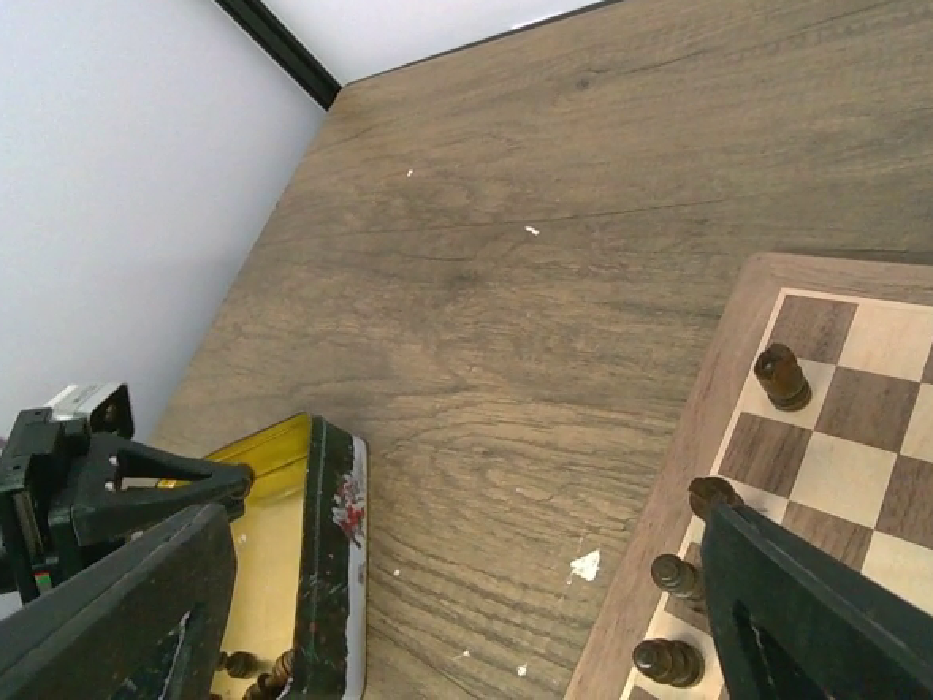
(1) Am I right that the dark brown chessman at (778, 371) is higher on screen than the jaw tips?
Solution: yes
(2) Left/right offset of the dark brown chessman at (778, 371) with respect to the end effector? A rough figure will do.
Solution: right 0.12 metres
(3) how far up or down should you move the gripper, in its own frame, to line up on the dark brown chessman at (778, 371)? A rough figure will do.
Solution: down 0.05 metres
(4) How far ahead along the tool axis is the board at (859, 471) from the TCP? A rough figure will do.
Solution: approximately 0.12 metres
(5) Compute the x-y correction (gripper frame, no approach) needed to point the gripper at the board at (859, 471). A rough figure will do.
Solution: right 0.15 metres / down 0.08 metres
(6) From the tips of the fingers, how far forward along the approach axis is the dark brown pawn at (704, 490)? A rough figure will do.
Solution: approximately 0.10 metres
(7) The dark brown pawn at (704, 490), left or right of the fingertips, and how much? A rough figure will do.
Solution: right 0.08 metres
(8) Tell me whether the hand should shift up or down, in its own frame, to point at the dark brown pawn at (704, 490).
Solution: down
